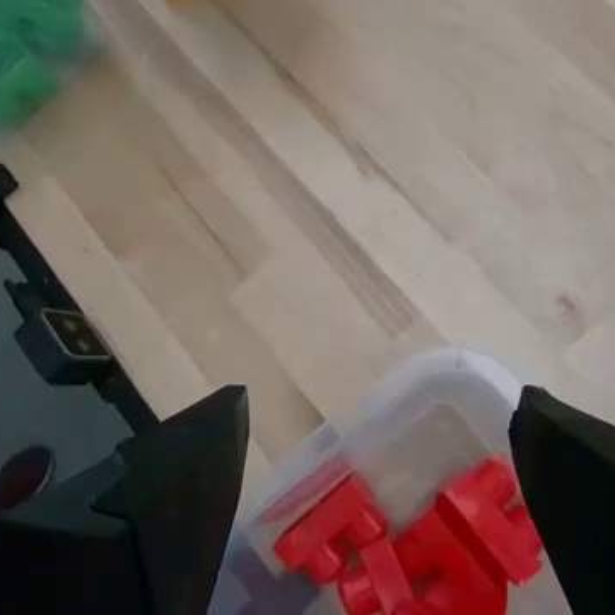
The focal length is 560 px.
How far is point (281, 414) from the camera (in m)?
0.38
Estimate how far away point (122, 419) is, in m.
0.40
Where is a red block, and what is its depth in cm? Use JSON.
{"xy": [342, 521], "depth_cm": 32.6}
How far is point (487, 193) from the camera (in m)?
0.37
